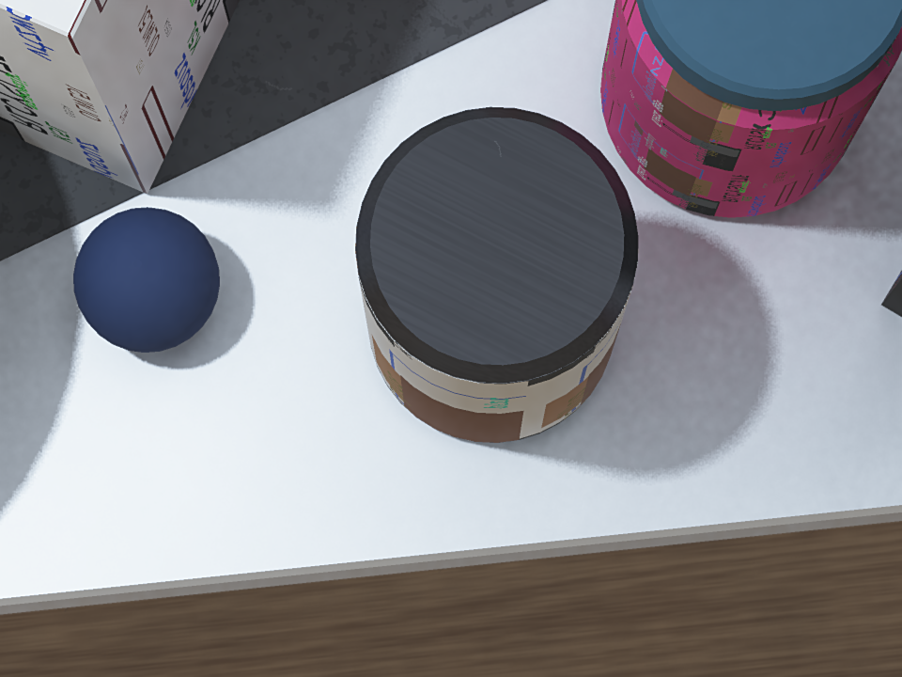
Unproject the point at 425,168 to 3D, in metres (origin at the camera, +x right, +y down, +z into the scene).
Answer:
(-0.007, -0.044, 0.667)

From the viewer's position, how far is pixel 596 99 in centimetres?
78.4

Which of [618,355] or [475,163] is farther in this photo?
[618,355]

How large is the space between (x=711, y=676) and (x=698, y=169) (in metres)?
0.79

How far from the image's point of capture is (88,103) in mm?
689

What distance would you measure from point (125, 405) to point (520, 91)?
154 millimetres

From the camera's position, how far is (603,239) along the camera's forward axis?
2.175 feet

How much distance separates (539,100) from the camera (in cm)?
78.4

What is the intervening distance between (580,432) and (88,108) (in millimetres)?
179

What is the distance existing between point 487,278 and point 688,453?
0.424ft

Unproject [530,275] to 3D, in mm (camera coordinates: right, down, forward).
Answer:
(21, -16, 661)

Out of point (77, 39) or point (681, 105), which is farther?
point (681, 105)

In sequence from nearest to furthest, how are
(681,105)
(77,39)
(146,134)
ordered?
(77,39) < (681,105) < (146,134)

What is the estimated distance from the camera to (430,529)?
759mm

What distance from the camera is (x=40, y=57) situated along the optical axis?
0.66 m

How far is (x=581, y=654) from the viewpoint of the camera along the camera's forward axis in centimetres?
147.2

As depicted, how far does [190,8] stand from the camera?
0.73 m
